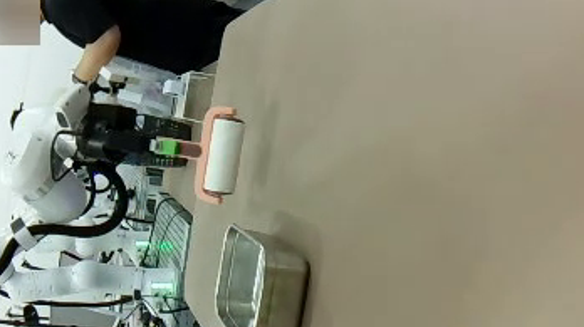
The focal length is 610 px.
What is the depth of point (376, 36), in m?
0.582
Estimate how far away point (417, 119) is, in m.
0.495
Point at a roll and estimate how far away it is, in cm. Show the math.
Location: (225, 140)
Edges: (217, 191), (228, 120)
Size in pixels = √((228 − 217)² + (191 − 120)²) = 72 px
Physical size ≈ 10.0 cm
Distance from the camera = focal length × physical size / size in pixels = 610 × 10.0 / 72 = 84.7 cm
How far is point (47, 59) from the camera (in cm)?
423.0
